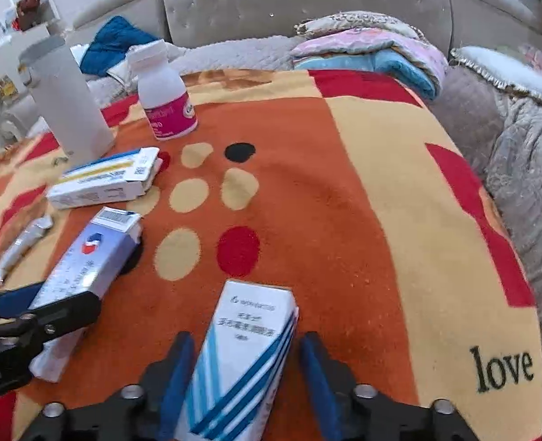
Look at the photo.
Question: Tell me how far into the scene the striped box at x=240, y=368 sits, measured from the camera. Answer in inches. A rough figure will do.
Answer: 4 in

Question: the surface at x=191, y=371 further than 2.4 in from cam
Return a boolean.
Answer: true

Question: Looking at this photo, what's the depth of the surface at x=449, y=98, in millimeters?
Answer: 692 mm

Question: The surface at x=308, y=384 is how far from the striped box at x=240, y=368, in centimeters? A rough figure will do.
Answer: 3 cm

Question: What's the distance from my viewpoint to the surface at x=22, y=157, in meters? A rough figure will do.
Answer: 0.38 m

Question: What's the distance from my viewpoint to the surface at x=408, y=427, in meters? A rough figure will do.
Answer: 0.06 m

